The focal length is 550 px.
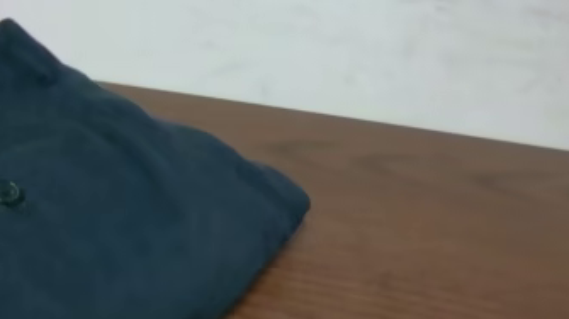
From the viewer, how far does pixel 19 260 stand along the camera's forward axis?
0.252m

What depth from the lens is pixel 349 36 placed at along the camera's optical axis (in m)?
0.582

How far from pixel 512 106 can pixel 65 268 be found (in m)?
0.498

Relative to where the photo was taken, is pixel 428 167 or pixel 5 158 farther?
pixel 428 167

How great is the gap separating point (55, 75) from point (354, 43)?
31.3 centimetres

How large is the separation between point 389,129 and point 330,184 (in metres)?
0.147

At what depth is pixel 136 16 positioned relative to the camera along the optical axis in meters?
0.596

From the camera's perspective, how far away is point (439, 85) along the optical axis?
595 millimetres

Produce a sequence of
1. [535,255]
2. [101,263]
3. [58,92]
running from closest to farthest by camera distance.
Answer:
1. [101,263]
2. [58,92]
3. [535,255]

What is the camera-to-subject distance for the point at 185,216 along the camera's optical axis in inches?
12.52

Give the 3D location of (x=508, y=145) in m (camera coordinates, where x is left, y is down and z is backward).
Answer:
(-0.248, -0.016, -0.608)

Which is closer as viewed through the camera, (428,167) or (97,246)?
(97,246)

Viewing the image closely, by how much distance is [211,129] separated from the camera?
55.1 centimetres

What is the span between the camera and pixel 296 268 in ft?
1.247

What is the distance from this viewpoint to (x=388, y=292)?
0.369m

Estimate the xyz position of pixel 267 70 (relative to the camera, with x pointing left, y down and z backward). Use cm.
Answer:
(1.8, -9.6, -60.6)

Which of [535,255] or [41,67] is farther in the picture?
[535,255]

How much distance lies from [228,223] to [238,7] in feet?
1.026

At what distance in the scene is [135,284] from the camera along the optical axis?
0.273 metres

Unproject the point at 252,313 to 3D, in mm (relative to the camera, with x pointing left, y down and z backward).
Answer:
(20, 95, -337)

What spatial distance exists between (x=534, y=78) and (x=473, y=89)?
6.3cm

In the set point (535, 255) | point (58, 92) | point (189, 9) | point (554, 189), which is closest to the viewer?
point (58, 92)

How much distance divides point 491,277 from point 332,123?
0.855 feet
